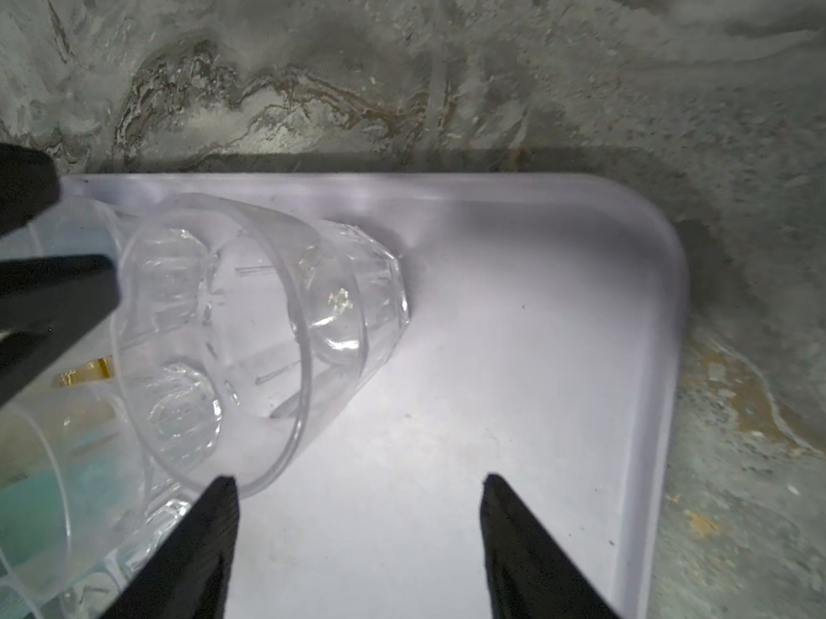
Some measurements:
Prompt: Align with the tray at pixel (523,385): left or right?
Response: right

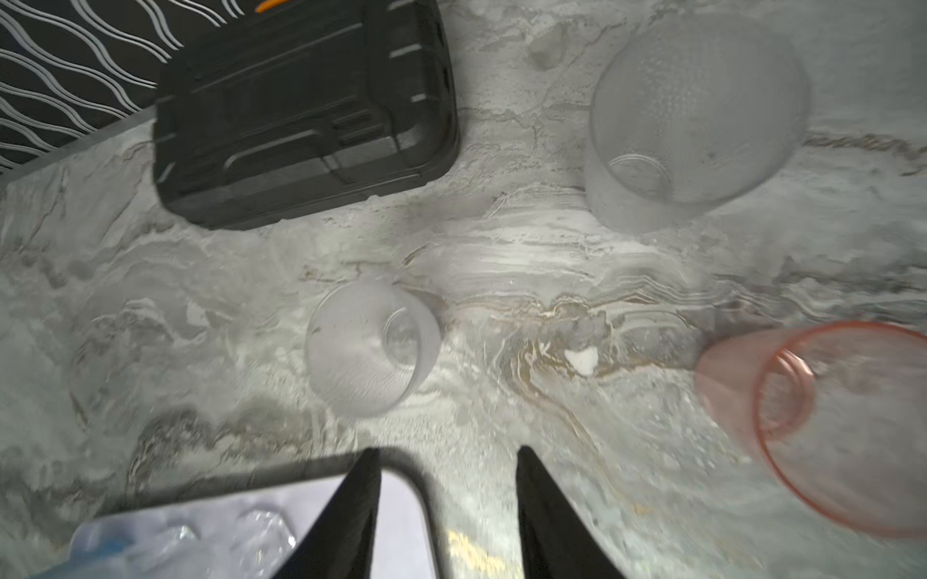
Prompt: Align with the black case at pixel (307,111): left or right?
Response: left

